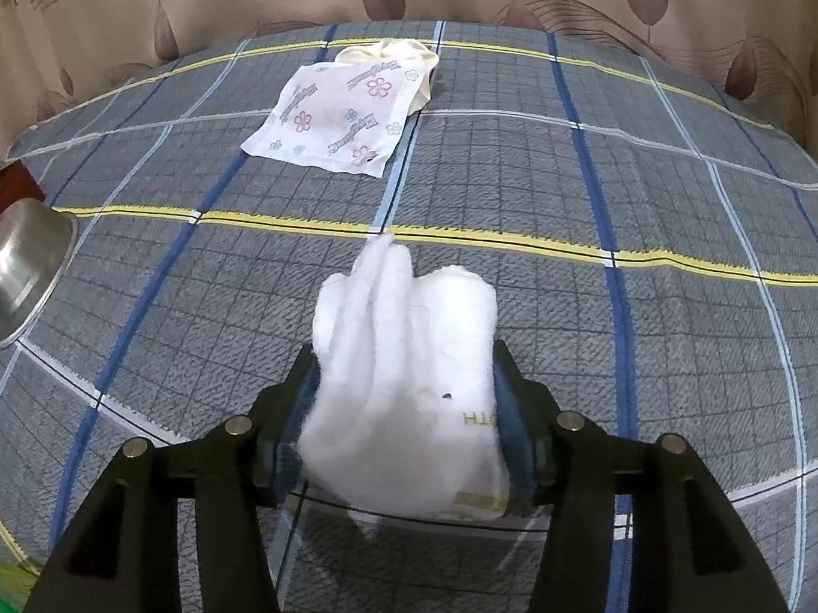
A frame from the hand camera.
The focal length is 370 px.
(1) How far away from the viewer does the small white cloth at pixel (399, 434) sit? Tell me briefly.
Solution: The range from the camera to the small white cloth at pixel (399, 434) is 7.8 cm.
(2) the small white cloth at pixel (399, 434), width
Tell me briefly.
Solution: Width-wise, the small white cloth at pixel (399, 434) comes in at 4.6 cm.
